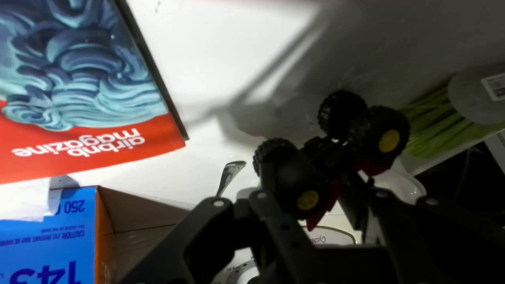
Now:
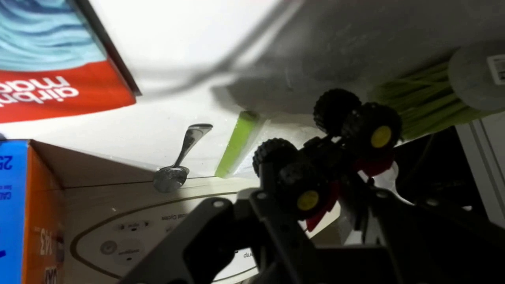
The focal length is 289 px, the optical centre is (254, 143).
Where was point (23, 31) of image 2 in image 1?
[117, 98]
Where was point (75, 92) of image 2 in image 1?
[143, 140]
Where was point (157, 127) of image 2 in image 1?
[199, 167]
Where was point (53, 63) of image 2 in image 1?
[131, 119]
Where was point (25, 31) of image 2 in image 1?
[119, 98]
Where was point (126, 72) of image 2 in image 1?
[179, 122]
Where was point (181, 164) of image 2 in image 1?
hidden
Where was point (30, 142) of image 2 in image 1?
[98, 187]
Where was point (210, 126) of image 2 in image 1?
[244, 162]
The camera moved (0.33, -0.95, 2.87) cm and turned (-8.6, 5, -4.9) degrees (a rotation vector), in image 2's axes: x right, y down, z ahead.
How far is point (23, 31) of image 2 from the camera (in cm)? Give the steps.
In image 1: (117, 98)
Lens distortion: small
Corrected for the turn = (117, 98) rotated by (8.6, -5, 4.9) degrees = (85, 35)
Parallax in x = 85 - 23 = 62 px
Pixels from centre = 85 - 254 = -169 px
Depth = (focal length * move right - pixels from centre * move ahead) / parallax = (289 * 0.33 - (-169) * 2.87) / 62 = (95.37 - (-485.03)) / 62 = 580.4 / 62 = 9.4 cm
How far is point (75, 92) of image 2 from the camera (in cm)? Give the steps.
In image 1: (143, 140)
Lens distortion: small
Corrected for the turn = (143, 140) rotated by (8.6, -5, 4.9) degrees = (114, 84)
Parallax in x = 114 - 75 = 39 px
Pixels from centre = 114 - 254 = -140 px
Depth = (focal length * move right - pixels from centre * move ahead) / parallax = (289 * 0.33 - (-140) * 2.87) / 39 = (95.37 - (-401.8)) / 39 = 497.17 / 39 = 12.7 cm
